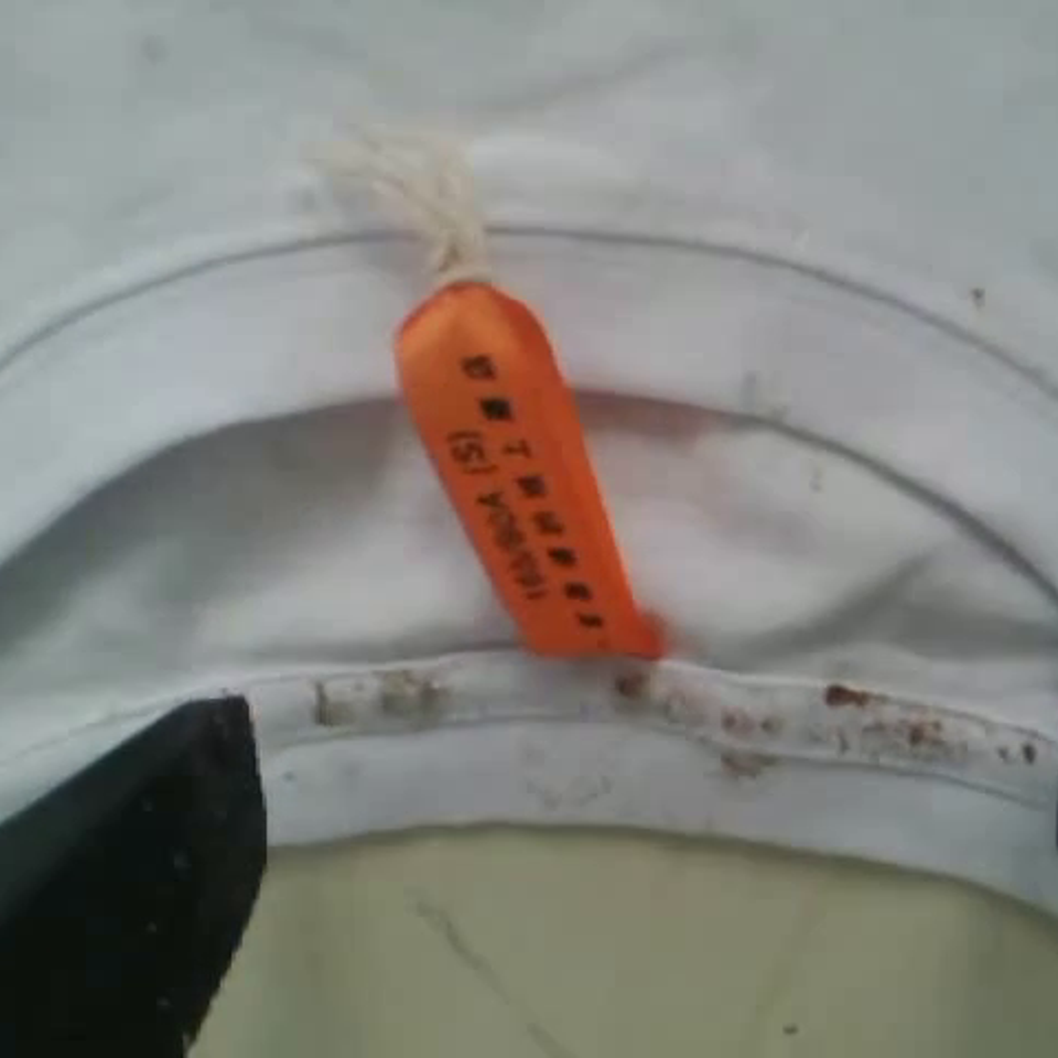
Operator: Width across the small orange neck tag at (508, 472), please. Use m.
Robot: about 0.016 m
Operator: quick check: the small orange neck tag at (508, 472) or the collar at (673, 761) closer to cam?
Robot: the small orange neck tag
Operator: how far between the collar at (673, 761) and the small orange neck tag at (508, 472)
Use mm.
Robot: about 51 mm
